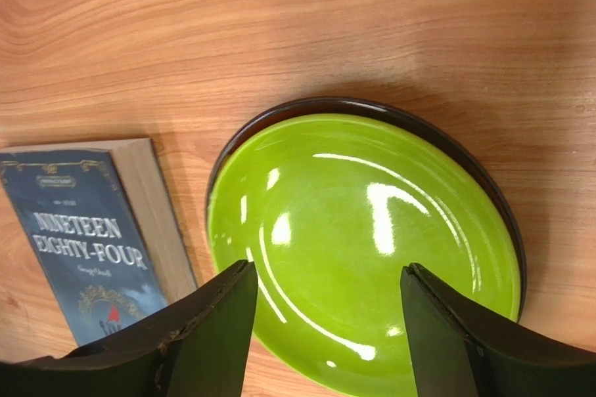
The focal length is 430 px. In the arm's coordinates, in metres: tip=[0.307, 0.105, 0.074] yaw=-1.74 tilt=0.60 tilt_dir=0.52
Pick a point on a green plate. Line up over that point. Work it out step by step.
Green plate: at (366, 214)
Spot straight below the gripper: (369, 220)
Offset right in the picture ~ -0.002 m
Offset up in the picture ~ 0.002 m
Picture right, in the arm's axes = (cos(yaw), sin(yaw)) = (cos(-1.74), sin(-1.74)) = (-0.168, -0.986)
Picture up, in the arm's axes = (-sin(yaw), cos(yaw)) = (0.986, -0.168)
Move = offset right * picture right + offset up * picture up = -0.002 * (-0.168, -0.986) + 0.002 * (0.986, -0.168) = (0.002, 0.002) m
New position = tip + move = (0.307, 0.105) + (0.002, 0.002) = (0.309, 0.107) m
Length of the move = sqrt(0.002**2 + 0.002**2) = 0.003 m
Lined up to begin with (within 0.02 m)? 0.003 < 0.02, so yes
